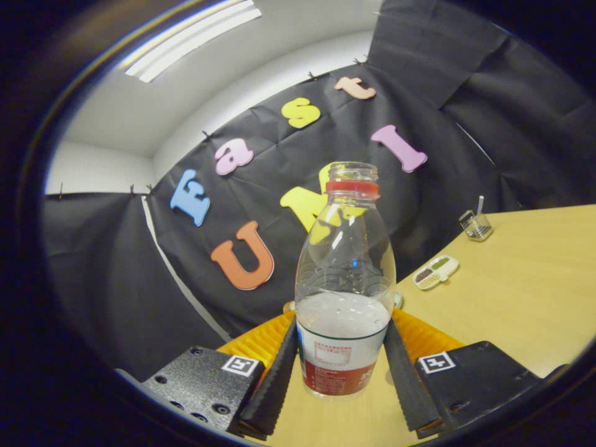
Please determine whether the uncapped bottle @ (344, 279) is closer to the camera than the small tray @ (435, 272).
Yes
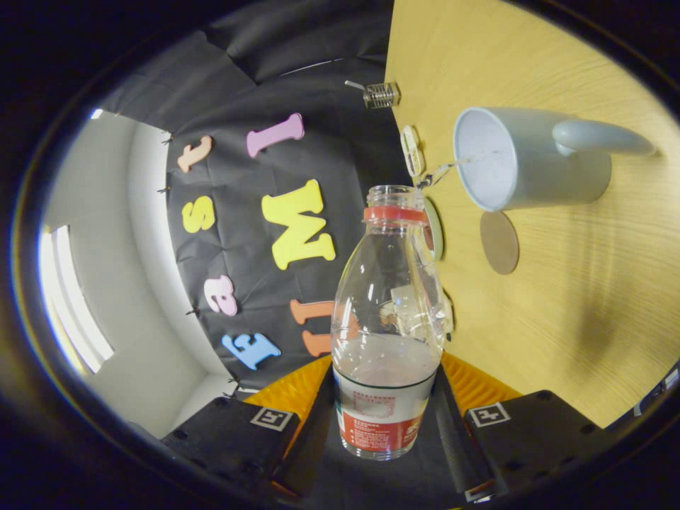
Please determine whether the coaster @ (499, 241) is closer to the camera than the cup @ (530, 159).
No
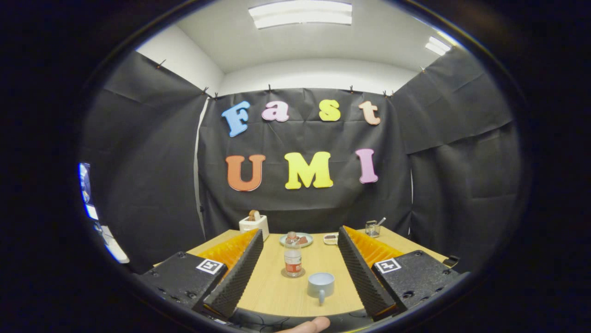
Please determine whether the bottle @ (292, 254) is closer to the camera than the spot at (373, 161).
Yes
